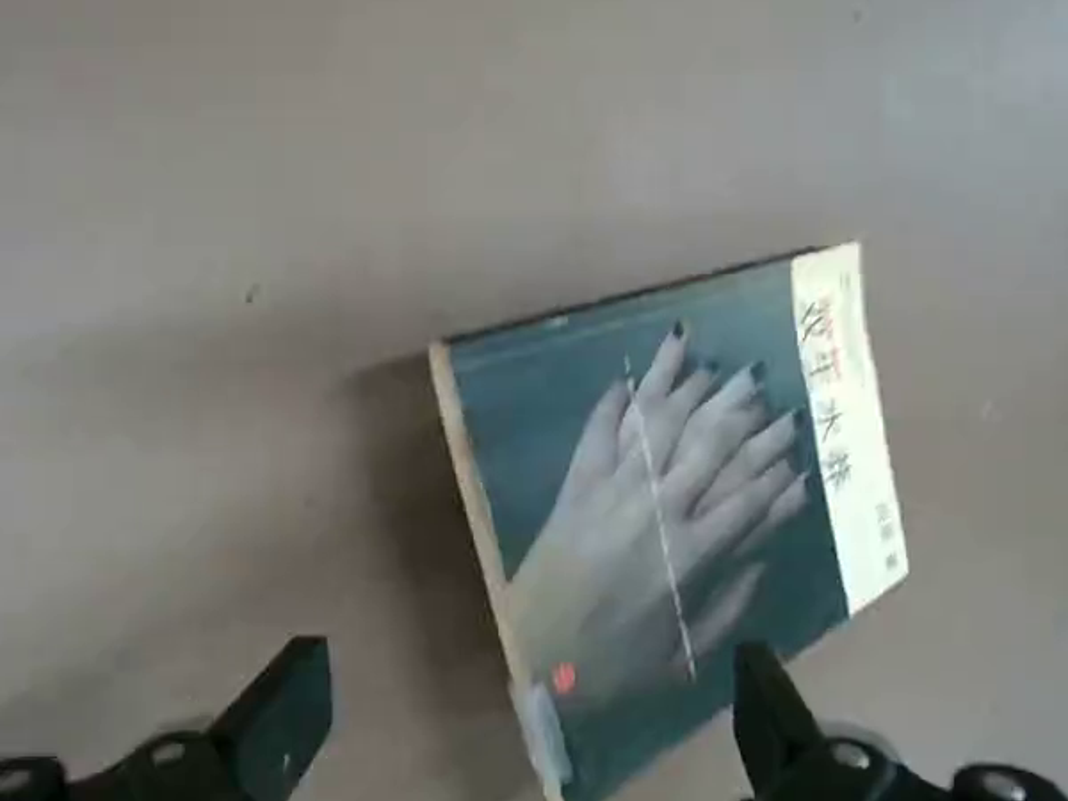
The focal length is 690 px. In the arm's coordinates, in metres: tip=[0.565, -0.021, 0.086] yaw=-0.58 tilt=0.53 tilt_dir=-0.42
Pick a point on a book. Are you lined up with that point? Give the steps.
Book: at (668, 515)
Going straight down, the gripper lands at: (418, 565)
Offset right in the picture ≈ 0.087 m
Offset up in the picture ≈ 0.014 m
Picture right, in the arm's axes = (cos(yaw), sin(yaw)) = (cos(-0.58), sin(-0.58)) = (0.836, -0.548)
Picture up, in the arm's axes = (-sin(yaw), cos(yaw)) = (0.548, 0.836)
Move = offset right * picture right + offset up * picture up = 0.087 * (0.836, -0.548) + 0.014 * (0.548, 0.836) = (0.080, -0.036) m
Goal = tip + move = (0.565, -0.021) + (0.080, -0.036) = (0.645, -0.057) m
Length of the move = sqrt(0.080^2 + (-0.036)^2) = 0.088 m
Lined up (within 0.02 m)? 0.088 >= 0.02, so no
